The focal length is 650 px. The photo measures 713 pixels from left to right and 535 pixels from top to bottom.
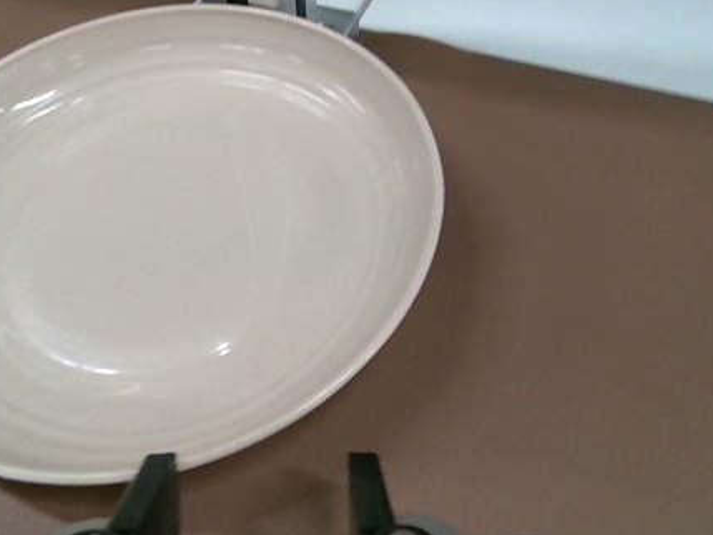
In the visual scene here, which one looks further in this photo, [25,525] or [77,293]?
[77,293]

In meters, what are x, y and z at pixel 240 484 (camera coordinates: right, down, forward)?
(-0.033, 0.061, 0.180)

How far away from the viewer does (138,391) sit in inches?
7.57

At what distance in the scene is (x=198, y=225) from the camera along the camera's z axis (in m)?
0.228

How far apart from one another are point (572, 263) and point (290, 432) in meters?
0.111

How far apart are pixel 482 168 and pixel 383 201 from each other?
0.050m

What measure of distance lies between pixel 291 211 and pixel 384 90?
54 mm

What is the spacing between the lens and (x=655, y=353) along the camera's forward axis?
8.09 inches

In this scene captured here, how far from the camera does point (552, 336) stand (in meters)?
0.209

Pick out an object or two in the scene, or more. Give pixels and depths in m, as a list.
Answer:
- cream plate [398, 133]: 0.224 m

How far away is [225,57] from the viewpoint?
255 mm

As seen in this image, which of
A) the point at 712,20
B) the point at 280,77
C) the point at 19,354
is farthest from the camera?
the point at 712,20

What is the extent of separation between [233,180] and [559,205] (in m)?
0.120

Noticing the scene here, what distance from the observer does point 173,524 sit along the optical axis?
150mm

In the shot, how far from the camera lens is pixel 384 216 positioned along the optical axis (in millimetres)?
220

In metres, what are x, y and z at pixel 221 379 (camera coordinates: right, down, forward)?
(-0.041, 0.034, 0.194)

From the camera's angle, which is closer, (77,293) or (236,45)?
(77,293)

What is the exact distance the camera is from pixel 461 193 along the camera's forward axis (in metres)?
0.242
